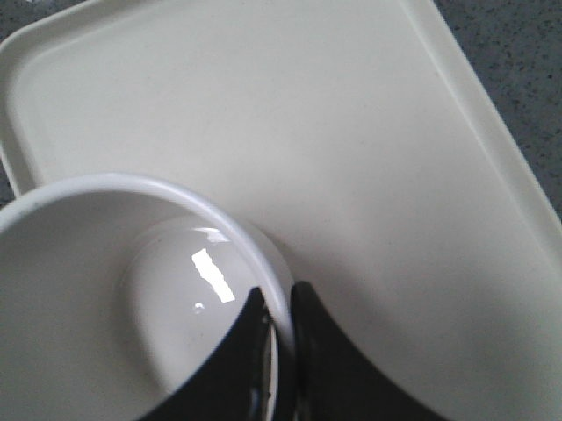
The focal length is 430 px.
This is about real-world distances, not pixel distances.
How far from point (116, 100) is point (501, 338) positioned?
0.705 ft

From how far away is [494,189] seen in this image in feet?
0.684

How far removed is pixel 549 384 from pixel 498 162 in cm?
10.4

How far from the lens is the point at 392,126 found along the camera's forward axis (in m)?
0.213

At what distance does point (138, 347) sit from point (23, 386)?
1.84 inches

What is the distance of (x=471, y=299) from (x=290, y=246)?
0.287 feet

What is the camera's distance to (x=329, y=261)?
0.672ft

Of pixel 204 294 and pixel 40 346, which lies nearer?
pixel 40 346

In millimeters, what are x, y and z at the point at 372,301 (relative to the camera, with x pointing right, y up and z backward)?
(44, -47, -202)

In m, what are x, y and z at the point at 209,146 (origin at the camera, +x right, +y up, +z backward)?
(-0.034, 0.027, -0.212)

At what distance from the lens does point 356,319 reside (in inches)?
7.91

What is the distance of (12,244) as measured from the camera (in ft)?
0.387

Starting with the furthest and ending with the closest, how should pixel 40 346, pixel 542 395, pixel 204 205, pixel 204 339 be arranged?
pixel 542 395 → pixel 204 339 → pixel 40 346 → pixel 204 205

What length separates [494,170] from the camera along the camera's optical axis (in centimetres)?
21.0

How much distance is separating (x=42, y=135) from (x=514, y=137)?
9.00 inches

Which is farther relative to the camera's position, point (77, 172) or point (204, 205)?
point (77, 172)

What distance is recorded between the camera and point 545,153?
212 mm

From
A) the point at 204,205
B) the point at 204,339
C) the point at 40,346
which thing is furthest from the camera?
the point at 204,339

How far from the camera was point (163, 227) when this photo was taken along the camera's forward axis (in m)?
0.173

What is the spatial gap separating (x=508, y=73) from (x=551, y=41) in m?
0.029

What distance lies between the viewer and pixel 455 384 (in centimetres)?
19.7

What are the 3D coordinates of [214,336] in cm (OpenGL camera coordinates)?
(-2.6, -5.5, -17.4)

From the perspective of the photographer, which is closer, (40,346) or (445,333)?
(40,346)
